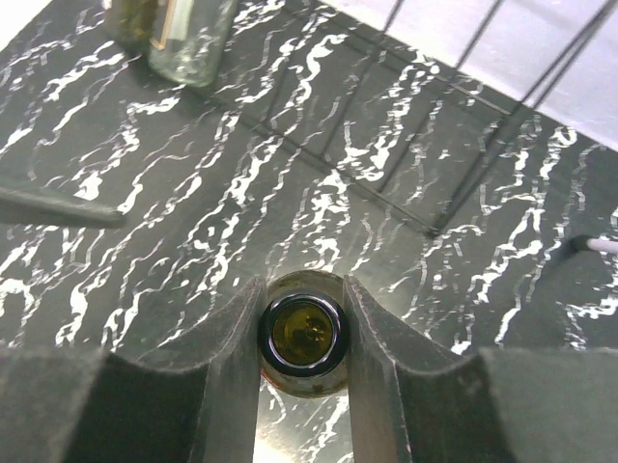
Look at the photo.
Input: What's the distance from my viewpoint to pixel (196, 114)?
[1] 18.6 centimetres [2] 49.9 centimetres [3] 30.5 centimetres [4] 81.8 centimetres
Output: [2]
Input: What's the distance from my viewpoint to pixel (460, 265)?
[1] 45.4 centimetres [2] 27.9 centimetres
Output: [1]
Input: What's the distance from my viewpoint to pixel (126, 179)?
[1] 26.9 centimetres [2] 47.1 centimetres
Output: [2]
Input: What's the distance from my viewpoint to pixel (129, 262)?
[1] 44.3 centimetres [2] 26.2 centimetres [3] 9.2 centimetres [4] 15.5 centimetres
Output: [1]
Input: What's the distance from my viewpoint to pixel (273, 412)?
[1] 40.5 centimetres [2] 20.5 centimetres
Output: [1]
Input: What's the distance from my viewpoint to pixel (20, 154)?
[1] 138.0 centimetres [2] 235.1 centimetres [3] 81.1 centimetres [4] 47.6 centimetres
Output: [4]
